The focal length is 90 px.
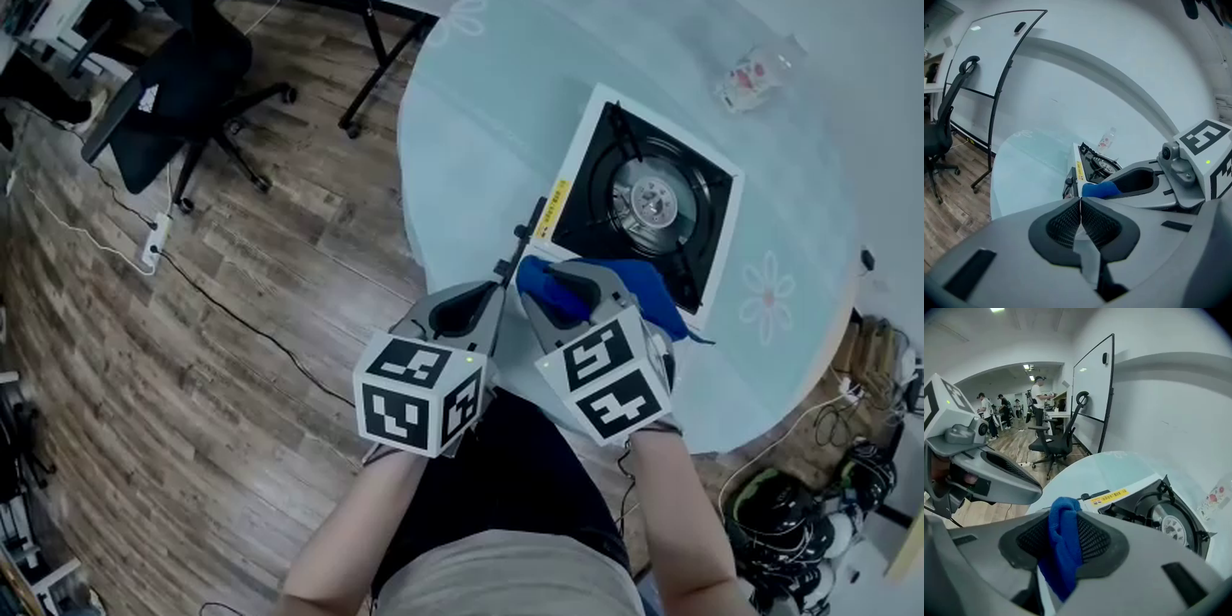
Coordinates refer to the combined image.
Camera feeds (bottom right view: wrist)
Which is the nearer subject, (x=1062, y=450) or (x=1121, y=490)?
(x=1121, y=490)

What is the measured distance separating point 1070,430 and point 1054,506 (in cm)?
114.6

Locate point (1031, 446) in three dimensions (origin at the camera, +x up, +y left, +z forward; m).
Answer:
(0.215, 0.607, 1.086)

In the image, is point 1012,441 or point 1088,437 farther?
point 1012,441

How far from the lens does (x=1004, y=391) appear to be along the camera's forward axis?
2976 mm

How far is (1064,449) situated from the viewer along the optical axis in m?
1.147

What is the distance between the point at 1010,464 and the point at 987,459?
1.26 inches

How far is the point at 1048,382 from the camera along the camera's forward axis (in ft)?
11.373

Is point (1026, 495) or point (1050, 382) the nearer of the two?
point (1026, 495)

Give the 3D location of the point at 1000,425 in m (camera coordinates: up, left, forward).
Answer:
(1.596, 3.264, 2.949)

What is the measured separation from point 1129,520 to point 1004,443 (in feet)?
9.858

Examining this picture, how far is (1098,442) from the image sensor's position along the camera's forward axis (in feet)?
5.026

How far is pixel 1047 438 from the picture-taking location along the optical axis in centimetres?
134.9

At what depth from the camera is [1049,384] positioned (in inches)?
140.02

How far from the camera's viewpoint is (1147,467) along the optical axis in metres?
0.400

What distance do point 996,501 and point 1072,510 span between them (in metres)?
0.082

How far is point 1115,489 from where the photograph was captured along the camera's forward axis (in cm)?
27.0
